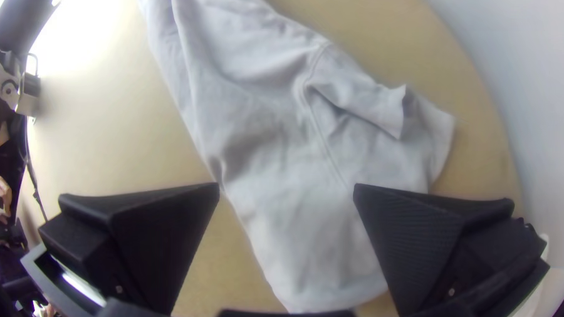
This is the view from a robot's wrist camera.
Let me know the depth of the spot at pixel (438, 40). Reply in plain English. The distance between the lens and the spot at pixel (438, 40) is 20.3 centimeters.
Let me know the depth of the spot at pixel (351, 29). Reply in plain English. The distance between the lens and the spot at pixel (351, 29) is 20.3 centimeters.
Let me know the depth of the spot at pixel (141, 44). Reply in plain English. The distance between the lens and the spot at pixel (141, 44) is 20.2 centimeters.
